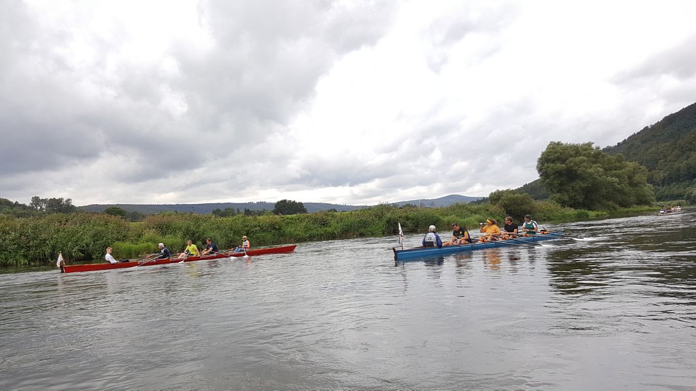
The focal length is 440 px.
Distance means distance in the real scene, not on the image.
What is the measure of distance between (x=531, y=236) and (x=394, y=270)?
11140 mm

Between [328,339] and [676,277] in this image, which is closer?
[328,339]

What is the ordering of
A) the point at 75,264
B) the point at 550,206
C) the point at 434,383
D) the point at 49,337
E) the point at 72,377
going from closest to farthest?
the point at 434,383
the point at 72,377
the point at 49,337
the point at 75,264
the point at 550,206

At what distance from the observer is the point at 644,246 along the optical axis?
66.9 feet

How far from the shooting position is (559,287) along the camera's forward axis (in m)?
11.7

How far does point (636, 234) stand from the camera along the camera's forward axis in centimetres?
2730

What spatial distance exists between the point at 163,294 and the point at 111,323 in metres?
4.41

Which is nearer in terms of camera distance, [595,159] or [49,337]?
[49,337]

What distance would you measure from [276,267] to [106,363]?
552 inches

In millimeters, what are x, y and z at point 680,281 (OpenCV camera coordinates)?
(8537, 2205, 11234)

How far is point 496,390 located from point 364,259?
1746 centimetres

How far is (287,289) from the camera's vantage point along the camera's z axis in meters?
14.5

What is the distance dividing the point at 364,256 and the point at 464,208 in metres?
38.3

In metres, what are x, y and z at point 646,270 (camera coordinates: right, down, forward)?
(9.26, 2.32, 13.55)

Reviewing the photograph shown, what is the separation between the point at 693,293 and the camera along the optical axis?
970 cm

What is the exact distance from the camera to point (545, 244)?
24516 millimetres

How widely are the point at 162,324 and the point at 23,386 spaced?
11.9 feet

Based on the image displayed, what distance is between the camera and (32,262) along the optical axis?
32.8 meters

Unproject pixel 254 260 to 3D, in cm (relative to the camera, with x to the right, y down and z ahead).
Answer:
(-567, 395, 2658)

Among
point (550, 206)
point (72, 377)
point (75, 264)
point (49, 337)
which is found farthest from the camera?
point (550, 206)

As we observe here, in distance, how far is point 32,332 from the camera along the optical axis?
1060 centimetres

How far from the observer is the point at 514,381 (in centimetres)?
571

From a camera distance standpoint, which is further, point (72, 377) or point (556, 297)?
point (556, 297)
